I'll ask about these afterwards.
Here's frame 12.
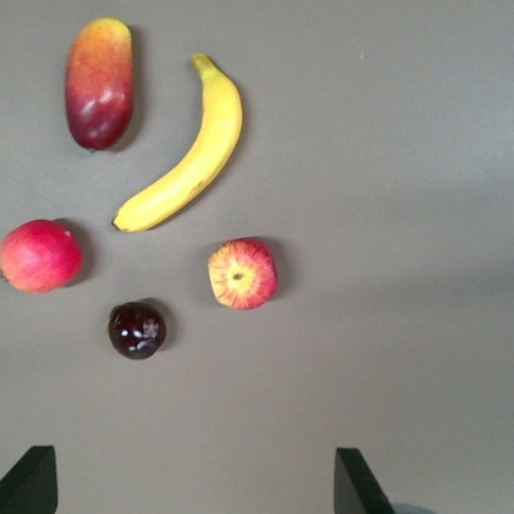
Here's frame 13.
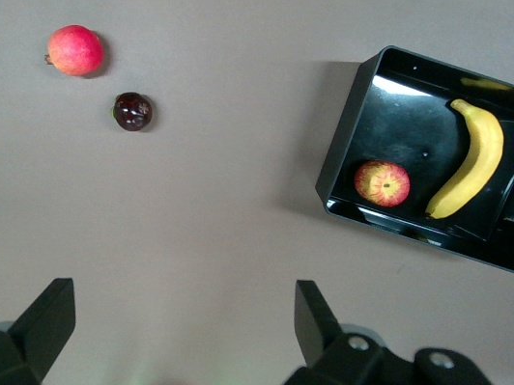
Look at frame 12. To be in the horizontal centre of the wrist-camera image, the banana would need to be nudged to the right.
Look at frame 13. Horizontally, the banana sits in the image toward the right.
